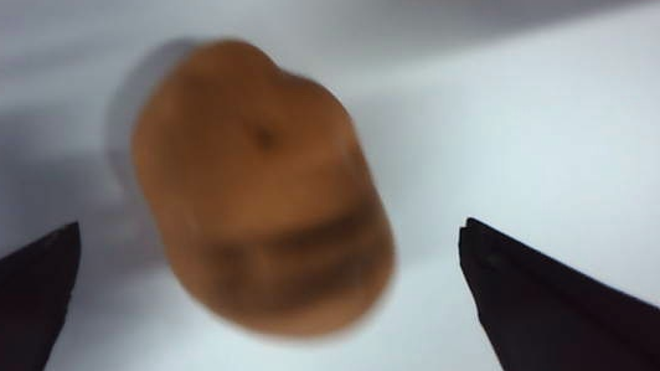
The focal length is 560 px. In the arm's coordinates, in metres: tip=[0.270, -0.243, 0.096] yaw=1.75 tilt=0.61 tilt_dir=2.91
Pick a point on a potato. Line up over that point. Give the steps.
Potato: pixel (259, 185)
Going straight down, the gripper lands at: (245, 239)
Gap right in the image ≈ 0.004 m
Gap up in the image ≈ 0.015 m
Image right, in the arm's axes = (cos(yaw), sin(yaw)) = (cos(1.75), sin(1.75)) = (-0.178, 0.984)
Image up, in the arm's axes = (-sin(yaw), cos(yaw)) = (-0.984, -0.178)
Move = gap right * image right + gap up * image up = 0.004 * (-0.178, 0.984) + 0.015 * (-0.984, -0.178) = (-0.015, 0.001) m
Goal = tip + move = (0.270, -0.243) + (-0.015, 0.001) = (0.255, -0.242) m
Length of the move = sqrt((-0.015)^2 + 0.001^2) = 0.015 m
Lined up before moving (within 0.02 m)? 0.015 < 0.02, so yes
